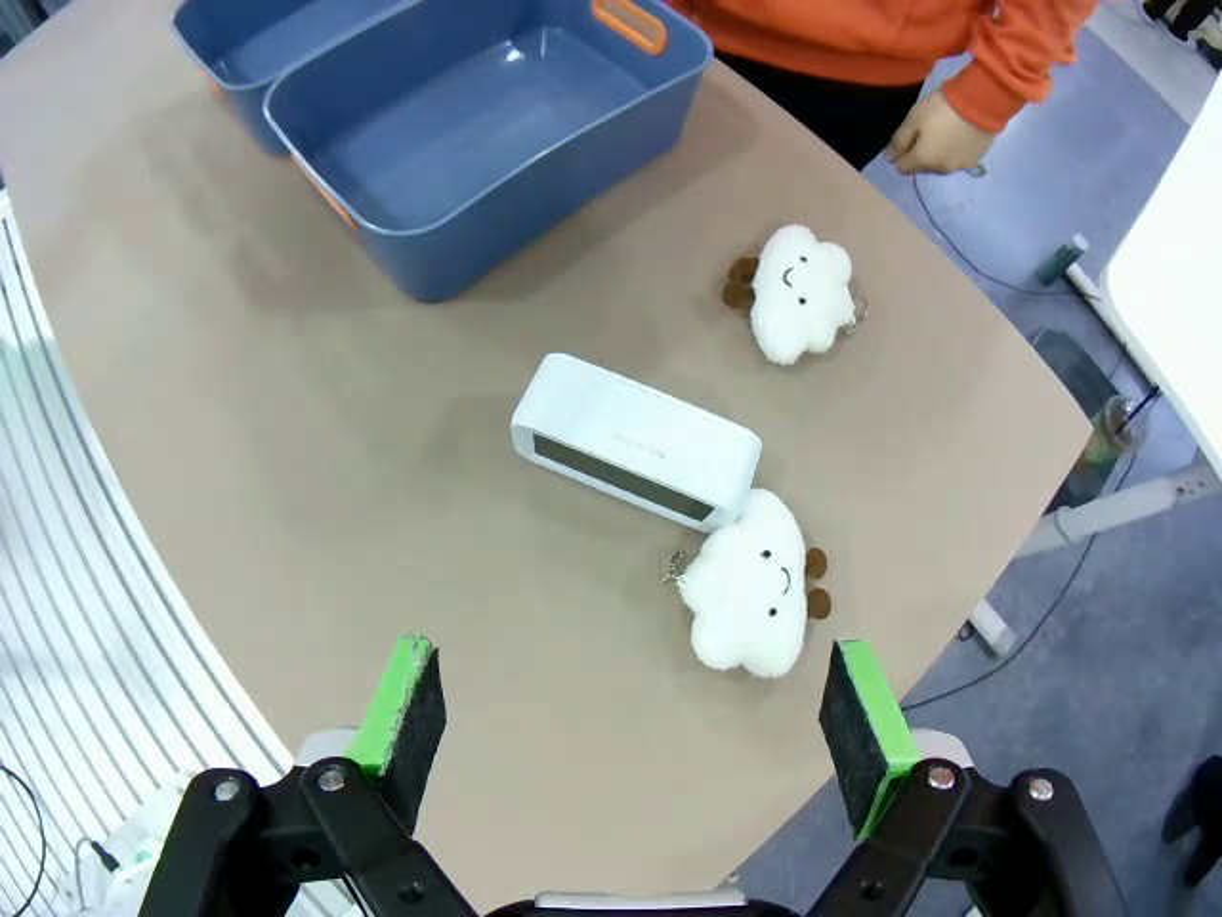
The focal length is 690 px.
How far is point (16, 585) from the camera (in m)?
0.513
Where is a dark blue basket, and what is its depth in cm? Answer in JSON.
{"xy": [464, 123], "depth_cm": 48.9}
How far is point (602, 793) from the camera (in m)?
0.382
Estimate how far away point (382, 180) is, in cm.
46.7
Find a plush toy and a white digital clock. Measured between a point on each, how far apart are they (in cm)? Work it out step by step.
Plush toy: at (745, 583), depth ≈ 37.9 cm
White digital clock: at (592, 425), depth ≈ 37.0 cm
Difference across the image ≈ 12.2 cm
Depth difference = 37.9 - 37.0 = 0.9 cm
Straight-line distance = √(difference across the image² + depth difference²) = √(12.2² + 0.9²) = 12.2 cm
